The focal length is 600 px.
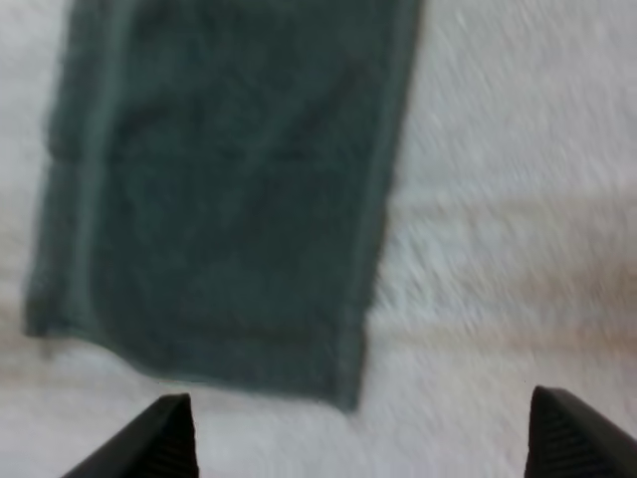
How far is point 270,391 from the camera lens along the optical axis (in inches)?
15.24

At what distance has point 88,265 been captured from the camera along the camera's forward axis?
0.454 m

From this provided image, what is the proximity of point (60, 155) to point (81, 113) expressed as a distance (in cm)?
3.8

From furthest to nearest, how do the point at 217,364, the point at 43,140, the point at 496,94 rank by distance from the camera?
1. the point at 43,140
2. the point at 217,364
3. the point at 496,94

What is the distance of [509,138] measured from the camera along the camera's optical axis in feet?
1.078

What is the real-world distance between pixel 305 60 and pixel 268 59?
0.026 metres

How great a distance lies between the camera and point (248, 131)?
0.396 meters

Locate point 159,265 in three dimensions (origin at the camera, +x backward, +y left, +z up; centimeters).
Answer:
(-42.5, 11.6, -1.2)

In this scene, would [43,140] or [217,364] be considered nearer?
[217,364]

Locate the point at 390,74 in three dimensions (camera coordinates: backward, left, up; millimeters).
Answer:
(-358, -38, 103)

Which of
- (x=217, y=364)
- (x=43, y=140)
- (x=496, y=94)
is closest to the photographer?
(x=496, y=94)

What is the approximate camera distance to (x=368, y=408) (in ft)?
1.176

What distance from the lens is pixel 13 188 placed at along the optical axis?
0.493 metres

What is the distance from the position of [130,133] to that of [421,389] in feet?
0.890

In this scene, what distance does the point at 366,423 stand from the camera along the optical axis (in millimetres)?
359

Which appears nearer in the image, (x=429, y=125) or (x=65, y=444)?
(x=429, y=125)

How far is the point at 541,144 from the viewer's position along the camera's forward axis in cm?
32.2

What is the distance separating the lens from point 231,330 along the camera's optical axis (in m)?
0.400

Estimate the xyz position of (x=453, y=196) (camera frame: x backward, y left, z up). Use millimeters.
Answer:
(-340, -72, 29)

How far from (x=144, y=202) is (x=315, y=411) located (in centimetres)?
19.0

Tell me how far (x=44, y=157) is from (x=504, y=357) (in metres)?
0.375

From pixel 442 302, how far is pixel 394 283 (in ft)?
0.098
